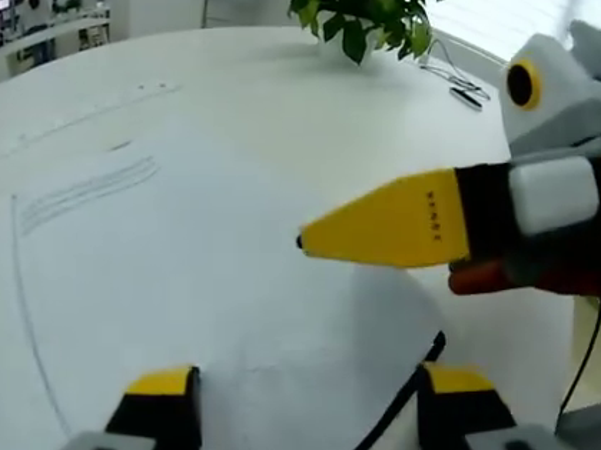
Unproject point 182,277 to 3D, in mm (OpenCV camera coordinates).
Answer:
(-68, 30, 162)

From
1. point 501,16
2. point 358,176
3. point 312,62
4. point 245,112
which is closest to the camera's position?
point 358,176

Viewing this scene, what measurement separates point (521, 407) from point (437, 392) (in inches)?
5.21

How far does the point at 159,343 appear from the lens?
0.130 m

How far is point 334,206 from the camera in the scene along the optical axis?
0.246 metres

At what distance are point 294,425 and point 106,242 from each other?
15.7cm

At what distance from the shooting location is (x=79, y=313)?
0.130 meters

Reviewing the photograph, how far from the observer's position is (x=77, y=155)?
246 millimetres

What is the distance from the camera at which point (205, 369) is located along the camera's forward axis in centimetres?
12.6

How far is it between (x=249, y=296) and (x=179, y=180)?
0.120 meters

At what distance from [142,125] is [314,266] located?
0.265 m

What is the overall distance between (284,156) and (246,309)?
17.5cm

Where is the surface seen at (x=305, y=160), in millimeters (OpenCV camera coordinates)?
(5, -63, 290)

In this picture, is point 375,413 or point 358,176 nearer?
point 375,413

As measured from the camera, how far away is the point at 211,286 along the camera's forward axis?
161 millimetres

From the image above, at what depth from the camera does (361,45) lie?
0.549m

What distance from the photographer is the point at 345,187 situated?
268 mm

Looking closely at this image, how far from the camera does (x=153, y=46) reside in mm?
631

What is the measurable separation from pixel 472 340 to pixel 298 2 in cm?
77.3

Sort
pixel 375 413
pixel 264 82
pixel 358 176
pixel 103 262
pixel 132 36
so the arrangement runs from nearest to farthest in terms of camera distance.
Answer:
pixel 375 413 → pixel 103 262 → pixel 358 176 → pixel 264 82 → pixel 132 36

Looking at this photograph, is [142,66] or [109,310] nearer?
[109,310]

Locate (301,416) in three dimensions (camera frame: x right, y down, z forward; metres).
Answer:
(0.000, 0.086, 0.116)

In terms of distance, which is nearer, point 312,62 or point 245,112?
point 245,112
